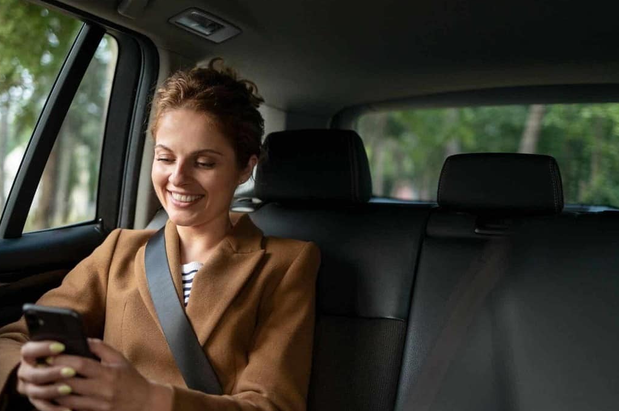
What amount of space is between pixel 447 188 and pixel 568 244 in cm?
110

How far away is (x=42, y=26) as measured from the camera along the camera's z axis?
2961mm

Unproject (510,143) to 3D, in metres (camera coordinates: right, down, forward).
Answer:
(5.19, -1.59, 17.89)

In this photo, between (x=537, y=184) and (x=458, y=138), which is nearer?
(x=537, y=184)

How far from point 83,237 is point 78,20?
0.76 metres

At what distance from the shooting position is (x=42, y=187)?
237cm

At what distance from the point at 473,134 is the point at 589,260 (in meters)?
15.3

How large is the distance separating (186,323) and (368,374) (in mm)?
556

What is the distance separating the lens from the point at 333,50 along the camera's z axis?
2.83 metres

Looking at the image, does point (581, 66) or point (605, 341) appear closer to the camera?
point (605, 341)

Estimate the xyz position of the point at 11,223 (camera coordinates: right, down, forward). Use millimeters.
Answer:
(-977, 60, 2188)

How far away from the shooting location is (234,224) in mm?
1943

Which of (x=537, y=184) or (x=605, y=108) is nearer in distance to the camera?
(x=537, y=184)

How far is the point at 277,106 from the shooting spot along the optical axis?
341cm

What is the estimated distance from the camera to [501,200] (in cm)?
213

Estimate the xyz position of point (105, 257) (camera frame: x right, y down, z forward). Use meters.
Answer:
(-0.56, 0.14, 1.85)

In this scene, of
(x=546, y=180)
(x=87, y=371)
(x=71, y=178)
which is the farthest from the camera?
(x=71, y=178)

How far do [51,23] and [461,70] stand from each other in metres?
1.80

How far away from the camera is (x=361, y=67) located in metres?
3.08

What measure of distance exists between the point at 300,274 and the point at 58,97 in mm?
1178

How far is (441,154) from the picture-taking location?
59.8 ft

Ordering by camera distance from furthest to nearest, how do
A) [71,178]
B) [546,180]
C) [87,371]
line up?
1. [71,178]
2. [546,180]
3. [87,371]

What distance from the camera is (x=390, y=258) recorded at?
6.79ft
